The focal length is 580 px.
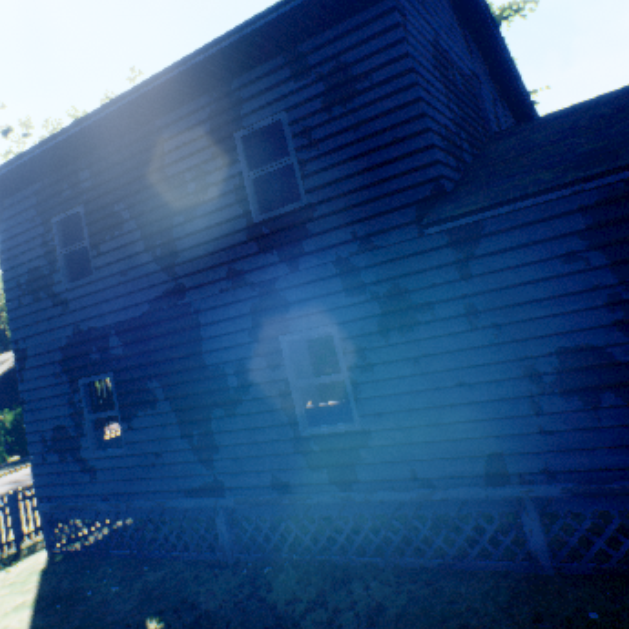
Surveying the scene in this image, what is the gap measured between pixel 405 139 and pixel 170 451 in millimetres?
6857

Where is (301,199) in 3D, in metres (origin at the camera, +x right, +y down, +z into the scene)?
(-0.23, -1.86, 9.21)

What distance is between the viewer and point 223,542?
10.4 metres

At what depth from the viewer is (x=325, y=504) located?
31.3 ft

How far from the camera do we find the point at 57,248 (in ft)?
38.9

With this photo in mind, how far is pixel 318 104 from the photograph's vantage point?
8.89 m

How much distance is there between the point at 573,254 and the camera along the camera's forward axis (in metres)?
7.59

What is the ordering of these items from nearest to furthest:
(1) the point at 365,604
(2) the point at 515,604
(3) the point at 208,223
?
(2) the point at 515,604, (1) the point at 365,604, (3) the point at 208,223

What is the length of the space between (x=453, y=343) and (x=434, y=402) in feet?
2.83

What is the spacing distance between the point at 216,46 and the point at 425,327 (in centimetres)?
509

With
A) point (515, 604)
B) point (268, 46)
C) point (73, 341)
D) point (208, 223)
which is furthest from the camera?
point (73, 341)

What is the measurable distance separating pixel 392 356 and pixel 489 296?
1592 millimetres

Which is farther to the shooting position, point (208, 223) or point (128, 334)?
point (128, 334)

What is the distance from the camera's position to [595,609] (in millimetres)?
7168

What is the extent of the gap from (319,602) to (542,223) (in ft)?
19.0

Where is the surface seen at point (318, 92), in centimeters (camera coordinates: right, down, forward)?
(4, -349, 887)

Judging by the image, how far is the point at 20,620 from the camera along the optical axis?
9476 mm

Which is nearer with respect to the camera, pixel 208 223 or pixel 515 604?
pixel 515 604

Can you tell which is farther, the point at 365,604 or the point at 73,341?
the point at 73,341

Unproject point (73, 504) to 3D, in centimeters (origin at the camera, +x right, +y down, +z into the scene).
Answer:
(-504, 390, 1205)

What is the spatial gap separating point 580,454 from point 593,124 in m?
4.71

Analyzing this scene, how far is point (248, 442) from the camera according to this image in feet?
32.9

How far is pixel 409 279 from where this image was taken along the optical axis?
28.0 ft
